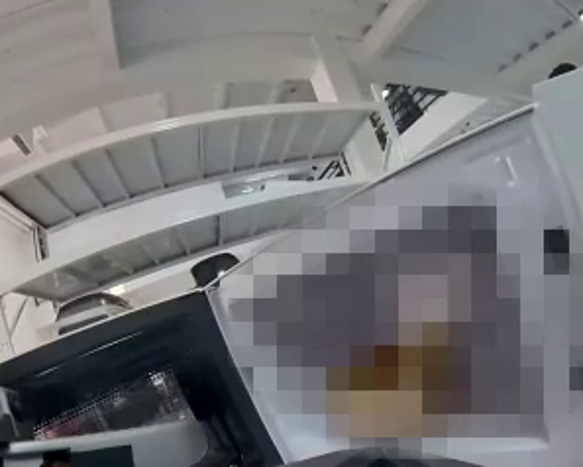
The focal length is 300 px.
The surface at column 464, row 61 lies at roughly 288.9 cm from the camera.
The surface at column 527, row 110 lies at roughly 12.0 cm from the camera.
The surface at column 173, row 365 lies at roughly 29.9 cm from the camera.
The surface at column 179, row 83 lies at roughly 206.8 cm from the camera.
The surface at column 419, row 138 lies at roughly 442.4 cm from the camera.
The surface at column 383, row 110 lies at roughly 165.3 cm from the camera.
